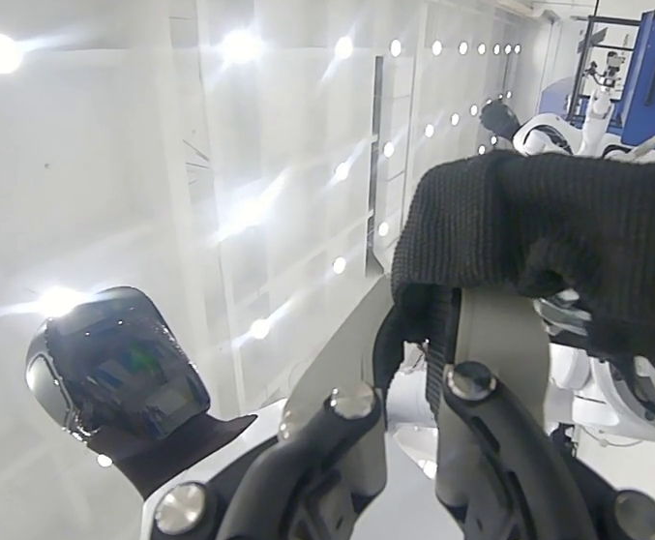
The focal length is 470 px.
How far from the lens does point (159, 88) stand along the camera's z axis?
16.523 feet

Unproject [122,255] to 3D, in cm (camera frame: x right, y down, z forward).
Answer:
(-211.3, -18.5, 518.5)

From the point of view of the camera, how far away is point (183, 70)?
5.180 meters

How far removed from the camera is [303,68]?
642.5cm

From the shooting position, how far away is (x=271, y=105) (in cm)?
617.0

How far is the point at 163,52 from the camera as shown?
195.74 inches

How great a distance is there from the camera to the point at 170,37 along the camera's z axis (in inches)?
196.37

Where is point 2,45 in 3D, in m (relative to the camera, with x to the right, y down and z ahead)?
(-2.645, -1.854, 3.964)

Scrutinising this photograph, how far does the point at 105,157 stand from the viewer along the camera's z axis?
481.5 centimetres

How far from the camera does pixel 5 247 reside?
437.2cm

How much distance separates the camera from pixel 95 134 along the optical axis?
4693 millimetres
